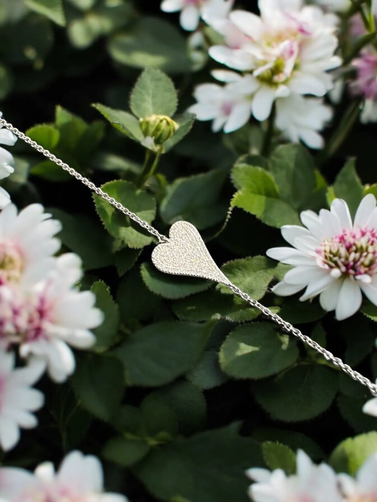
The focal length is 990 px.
The distance from the camera to the heart pendant is 26 centimetres.
Relative to the camera, the white petal at pixel x=348, y=300 sits at a depth of 24 centimetres.
End to end, the heart pendant spans about 2 centimetres.
The nearer to the camera, of the white daisy flower at pixel x=59, y=318 and the green flower bud at pixel x=158, y=128, is the white daisy flower.
